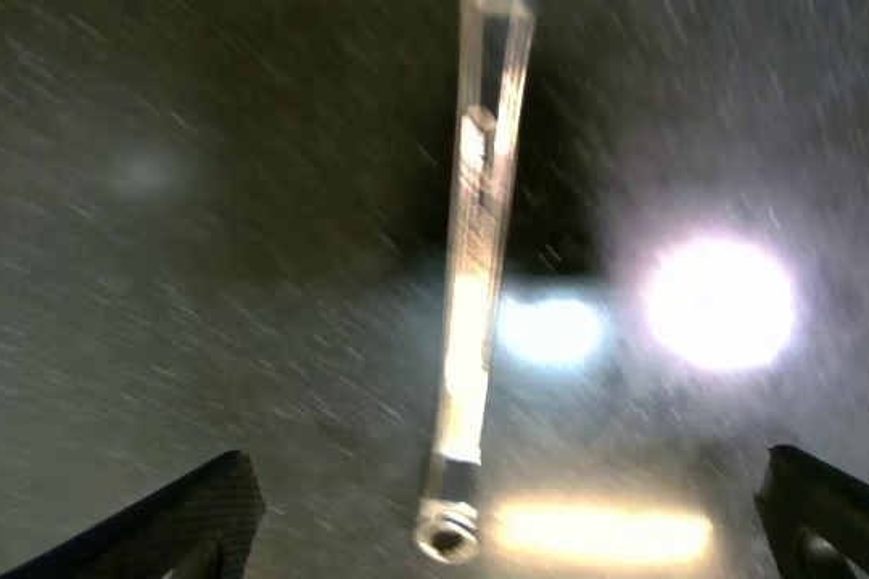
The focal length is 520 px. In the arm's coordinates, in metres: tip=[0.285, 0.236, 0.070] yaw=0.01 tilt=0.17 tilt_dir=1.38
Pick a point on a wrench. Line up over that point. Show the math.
Wrench: pixel (472, 290)
Spot straight below the gripper: (503, 349)
Offset right in the picture ~ -0.009 m
Offset up in the picture ~ 0.019 m
Picture right, in the arm's axes = (cos(yaw), sin(yaw)) = (cos(0.01), sin(0.01)) = (1.000, 0.010)
Picture up, in the arm's axes = (-sin(yaw), cos(yaw)) = (-0.010, 1.000)
Move = offset right * picture right + offset up * picture up = -0.009 * (1.000, 0.010) + 0.019 * (-0.010, 1.000) = (-0.009, 0.019) m
Goal = tip + move = (0.285, 0.236) + (-0.009, 0.019) = (0.276, 0.255) m
Distance to move = sqrt((-0.009)**2 + 0.019**2) = 0.021 m
Lined up before moving (within 0.02 m)? 0.021 >= 0.02, so no
